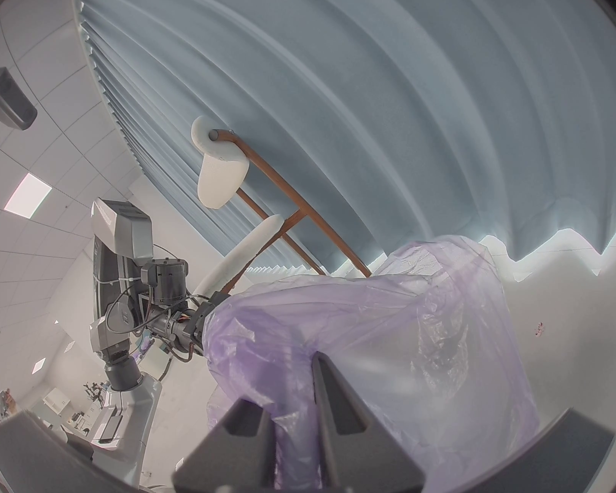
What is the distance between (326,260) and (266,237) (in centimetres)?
52.6

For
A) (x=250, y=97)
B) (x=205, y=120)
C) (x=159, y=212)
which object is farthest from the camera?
(x=159, y=212)

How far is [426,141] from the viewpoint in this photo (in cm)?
38.5

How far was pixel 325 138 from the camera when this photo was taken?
1.741 feet

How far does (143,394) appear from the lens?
29.7 cm

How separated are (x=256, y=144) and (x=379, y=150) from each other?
45.8 centimetres

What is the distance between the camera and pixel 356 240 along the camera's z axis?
2.577 ft

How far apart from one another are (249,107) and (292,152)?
233 mm

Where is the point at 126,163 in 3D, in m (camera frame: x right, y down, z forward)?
(-3.474, -1.675, 2.786)

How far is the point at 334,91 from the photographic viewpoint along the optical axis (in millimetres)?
366

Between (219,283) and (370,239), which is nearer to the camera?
(219,283)

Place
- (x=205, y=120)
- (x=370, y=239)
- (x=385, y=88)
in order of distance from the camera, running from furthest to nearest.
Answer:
1. (x=370, y=239)
2. (x=205, y=120)
3. (x=385, y=88)

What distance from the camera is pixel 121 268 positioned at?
10.04 inches

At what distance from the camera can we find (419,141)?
0.388 meters

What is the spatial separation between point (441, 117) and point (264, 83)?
0.470m

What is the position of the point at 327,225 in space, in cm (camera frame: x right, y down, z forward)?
(6.5, -6.8, 64.5)

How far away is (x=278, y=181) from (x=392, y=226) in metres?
0.395

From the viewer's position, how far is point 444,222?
18.36 inches

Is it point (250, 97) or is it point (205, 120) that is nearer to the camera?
point (205, 120)

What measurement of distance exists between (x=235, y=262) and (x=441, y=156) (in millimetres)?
556

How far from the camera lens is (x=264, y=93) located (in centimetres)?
48.3

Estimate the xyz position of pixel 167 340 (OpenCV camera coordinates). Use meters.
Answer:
(-0.206, 0.136, 0.230)

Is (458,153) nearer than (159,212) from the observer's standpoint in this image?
Yes
